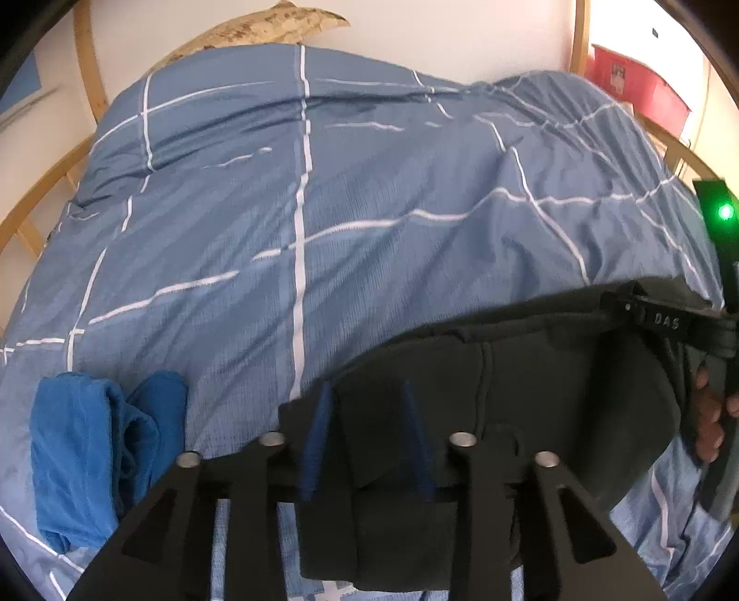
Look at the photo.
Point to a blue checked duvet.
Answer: 369,184
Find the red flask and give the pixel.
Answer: There isn't a red flask in this view.
